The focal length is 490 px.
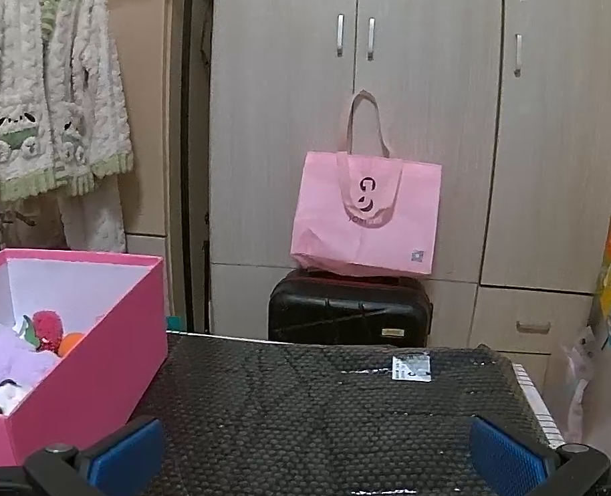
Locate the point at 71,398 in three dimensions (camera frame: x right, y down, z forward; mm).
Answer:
(-157, 96, 294)

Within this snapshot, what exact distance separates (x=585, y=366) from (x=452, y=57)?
0.845m

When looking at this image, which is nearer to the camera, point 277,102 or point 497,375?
point 497,375

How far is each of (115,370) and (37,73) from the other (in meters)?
0.928

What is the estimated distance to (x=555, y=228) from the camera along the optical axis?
1.162m

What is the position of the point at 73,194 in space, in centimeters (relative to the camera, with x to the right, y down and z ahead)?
(-58.7, -14.7, 116.6)

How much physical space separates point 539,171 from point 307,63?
62.1 cm

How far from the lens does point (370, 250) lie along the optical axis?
108.1cm

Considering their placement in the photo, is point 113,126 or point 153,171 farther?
point 153,171

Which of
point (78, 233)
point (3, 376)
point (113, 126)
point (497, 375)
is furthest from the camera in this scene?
point (78, 233)

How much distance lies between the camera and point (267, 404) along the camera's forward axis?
1.446ft

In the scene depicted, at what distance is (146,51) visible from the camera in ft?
4.179

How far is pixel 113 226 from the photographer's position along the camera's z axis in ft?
4.534

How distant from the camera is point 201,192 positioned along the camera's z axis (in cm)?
134.5

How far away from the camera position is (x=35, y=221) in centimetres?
140.4

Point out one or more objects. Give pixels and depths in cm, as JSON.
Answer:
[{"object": "small white label", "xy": [413, 367], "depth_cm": 50.0}]

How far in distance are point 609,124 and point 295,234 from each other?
845 mm

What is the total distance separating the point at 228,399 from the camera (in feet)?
1.459
